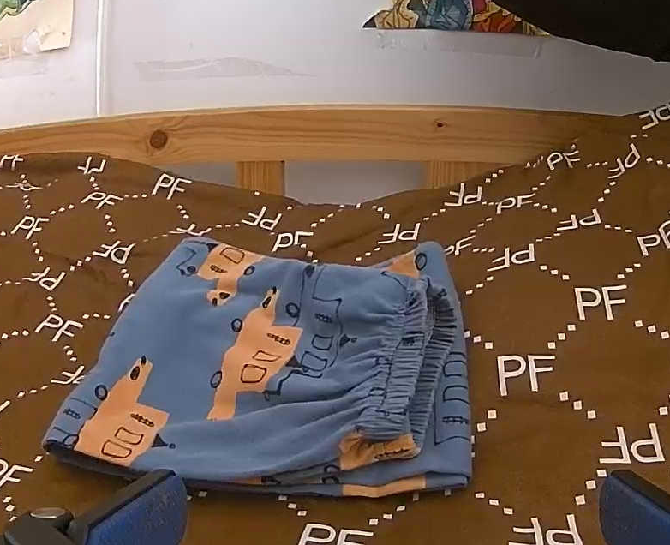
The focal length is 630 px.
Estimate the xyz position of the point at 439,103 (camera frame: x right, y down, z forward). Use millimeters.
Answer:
(114, -190, 697)

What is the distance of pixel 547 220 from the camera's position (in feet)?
1.56

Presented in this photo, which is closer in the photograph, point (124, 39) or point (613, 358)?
point (613, 358)

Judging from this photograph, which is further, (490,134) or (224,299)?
(490,134)

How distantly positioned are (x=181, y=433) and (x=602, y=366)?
242 millimetres

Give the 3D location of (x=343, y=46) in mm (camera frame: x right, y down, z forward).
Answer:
(6, -254, 697)

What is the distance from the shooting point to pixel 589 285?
0.39 m

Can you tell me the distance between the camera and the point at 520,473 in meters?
0.31

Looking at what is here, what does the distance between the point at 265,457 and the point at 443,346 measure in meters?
0.12

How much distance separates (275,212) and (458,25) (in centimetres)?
29.4

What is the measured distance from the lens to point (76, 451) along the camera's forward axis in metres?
0.33

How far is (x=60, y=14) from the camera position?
715 millimetres

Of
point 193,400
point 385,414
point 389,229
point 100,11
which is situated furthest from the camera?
point 100,11

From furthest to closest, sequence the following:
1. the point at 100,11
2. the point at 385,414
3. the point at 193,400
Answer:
the point at 100,11 → the point at 193,400 → the point at 385,414

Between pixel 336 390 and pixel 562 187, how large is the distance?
0.29 m

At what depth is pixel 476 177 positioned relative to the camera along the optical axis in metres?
0.61

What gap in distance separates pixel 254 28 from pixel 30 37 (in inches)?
11.81

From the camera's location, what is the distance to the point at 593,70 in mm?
670

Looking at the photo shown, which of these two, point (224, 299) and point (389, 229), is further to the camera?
point (389, 229)

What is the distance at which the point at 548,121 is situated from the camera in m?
0.62

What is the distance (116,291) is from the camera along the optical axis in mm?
545

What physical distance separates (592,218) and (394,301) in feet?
0.63

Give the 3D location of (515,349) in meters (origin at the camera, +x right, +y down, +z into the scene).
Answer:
(0.104, 0.044, 0.362)
